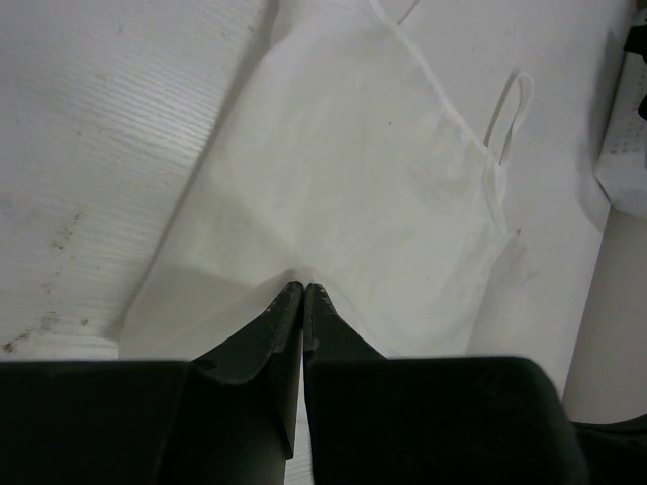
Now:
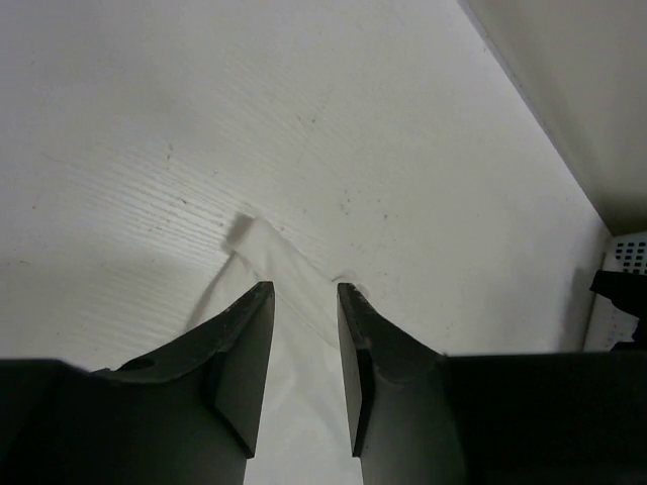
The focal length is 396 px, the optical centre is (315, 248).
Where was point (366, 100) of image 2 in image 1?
out of view
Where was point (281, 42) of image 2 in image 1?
out of view
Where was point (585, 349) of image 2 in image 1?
[611, 120]
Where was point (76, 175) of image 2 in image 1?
out of view
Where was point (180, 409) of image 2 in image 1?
on the gripper
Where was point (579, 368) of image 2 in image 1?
on the gripper
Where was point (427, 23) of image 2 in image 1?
out of view
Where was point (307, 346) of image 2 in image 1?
out of view
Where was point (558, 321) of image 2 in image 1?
[593, 80]
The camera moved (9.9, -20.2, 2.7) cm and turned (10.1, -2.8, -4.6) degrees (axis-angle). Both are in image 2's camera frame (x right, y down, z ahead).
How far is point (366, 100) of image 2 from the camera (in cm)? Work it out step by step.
Match in image 1: out of view, so can't triangulate
Depth ~ 27.7 cm
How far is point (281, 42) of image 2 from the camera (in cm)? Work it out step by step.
Match in image 1: out of view, so can't triangulate
Depth ~ 23.1 cm
